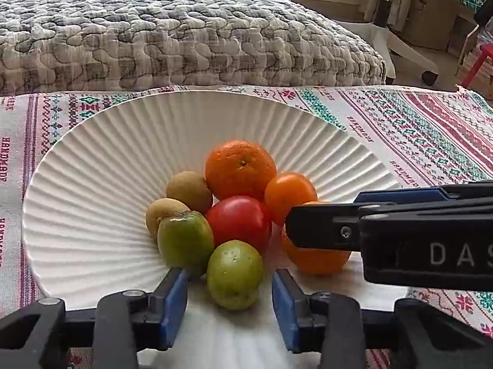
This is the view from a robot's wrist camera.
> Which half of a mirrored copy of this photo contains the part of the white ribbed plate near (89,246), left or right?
right
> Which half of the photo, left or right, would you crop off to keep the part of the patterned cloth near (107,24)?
right
